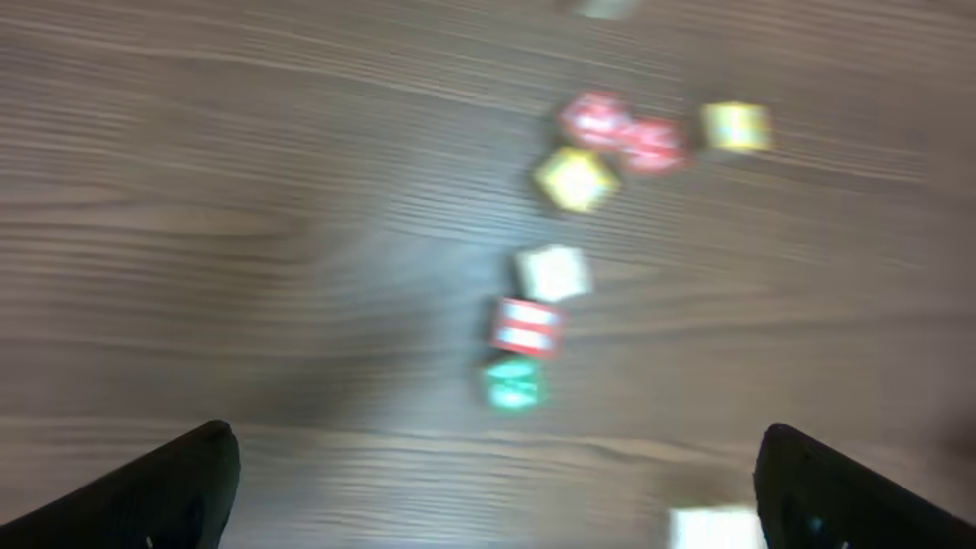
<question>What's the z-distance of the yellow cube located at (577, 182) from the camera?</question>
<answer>30.3 cm</answer>
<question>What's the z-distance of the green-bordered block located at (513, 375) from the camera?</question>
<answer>29.4 cm</answer>
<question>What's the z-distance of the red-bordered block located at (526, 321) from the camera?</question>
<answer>29.6 cm</answer>
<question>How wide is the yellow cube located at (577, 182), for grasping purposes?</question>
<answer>3.8 cm</answer>
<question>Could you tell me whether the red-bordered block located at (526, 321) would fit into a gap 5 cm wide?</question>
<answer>Yes</answer>
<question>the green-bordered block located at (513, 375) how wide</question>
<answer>3.5 cm</answer>
